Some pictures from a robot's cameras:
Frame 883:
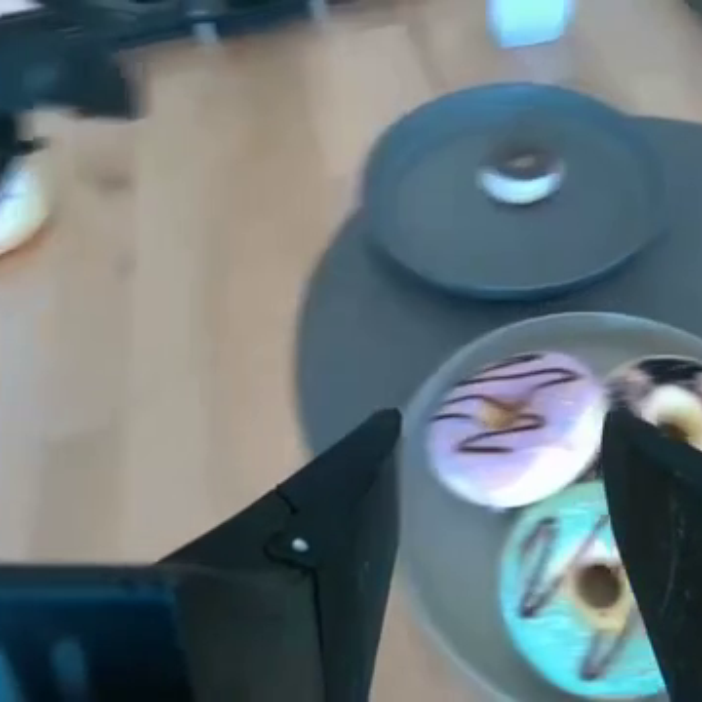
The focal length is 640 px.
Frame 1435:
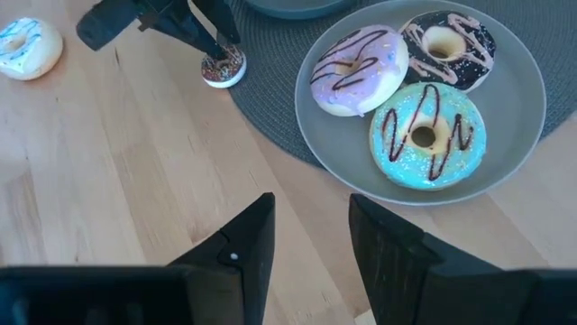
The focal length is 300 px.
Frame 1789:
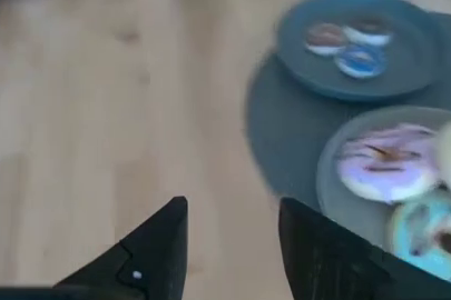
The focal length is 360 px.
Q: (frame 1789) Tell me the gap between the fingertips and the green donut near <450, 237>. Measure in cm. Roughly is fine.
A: 24 centimeters
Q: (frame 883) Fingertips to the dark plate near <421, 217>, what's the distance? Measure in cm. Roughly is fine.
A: 33 centimeters
